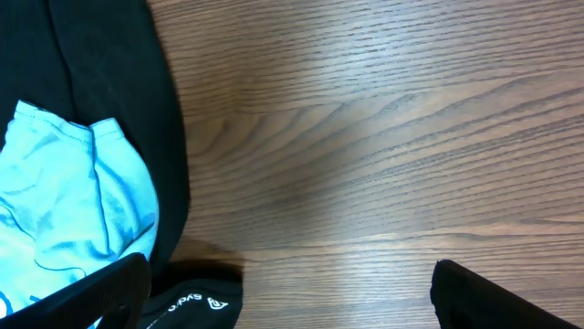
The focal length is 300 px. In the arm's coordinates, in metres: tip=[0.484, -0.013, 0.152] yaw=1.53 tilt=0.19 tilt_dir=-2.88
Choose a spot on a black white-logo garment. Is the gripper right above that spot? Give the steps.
Black white-logo garment: at (196, 302)
Going straight down, the gripper lands at: (302, 154)
Offset right in the picture ≈ -0.093 m
Offset up in the picture ≈ -0.138 m
Picture right, in the arm's axes = (cos(yaw), sin(yaw)) = (cos(1.53), sin(1.53)) = (0.041, 0.999)
Picture up, in the arm's axes = (-sin(yaw), cos(yaw)) = (-0.999, 0.041)
Move = offset right × picture right + offset up × picture up = -0.093 × (0.041, 0.999) + (-0.138) × (-0.999, 0.041) = (0.134, -0.099) m
Goal = tip + move = (0.484, -0.013) + (0.134, -0.099) = (0.618, -0.112) m
Distance to move = √(0.134² + (-0.099)²) = 0.167 m
Lined up (within 0.02 m)? 0.167 ≥ 0.02, so no
